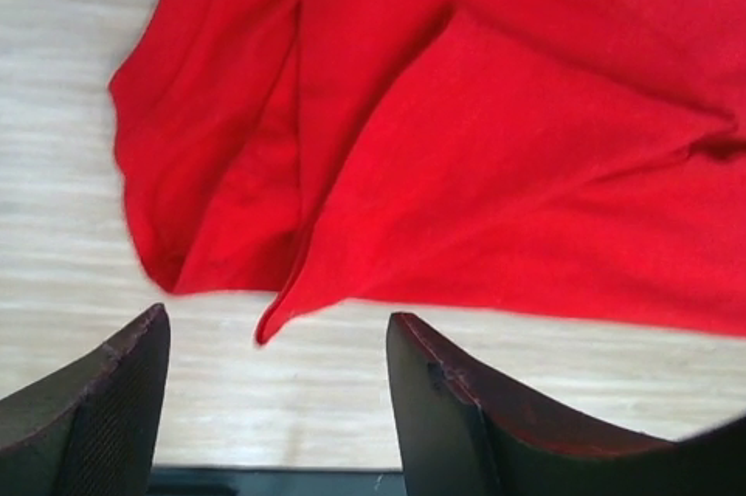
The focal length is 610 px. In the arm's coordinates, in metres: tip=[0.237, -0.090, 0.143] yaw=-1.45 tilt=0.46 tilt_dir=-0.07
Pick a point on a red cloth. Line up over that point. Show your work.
Red cloth: at (500, 89)
Spot straight below the gripper: (257, 171)
Gap right in the picture ≈ 0.103 m
Gap up in the picture ≈ 0.033 m
Picture right, in the arm's axes = (cos(yaw), sin(yaw)) = (cos(-1.45), sin(-1.45)) = (0.121, -0.993)
Picture up, in the arm's axes = (-sin(yaw), cos(yaw)) = (0.993, 0.121)
Move = gap right * picture right + gap up * picture up = 0.103 * (0.121, -0.993) + 0.033 * (0.993, 0.121) = (0.045, -0.098) m
Goal = tip + move = (0.237, -0.090) + (0.045, -0.098) = (0.282, -0.188) m
Distance to move = sqrt(0.045^2 + (-0.098)^2) = 0.108 m
Lined up already (within 0.02 m)? 0.108 >= 0.02, so no
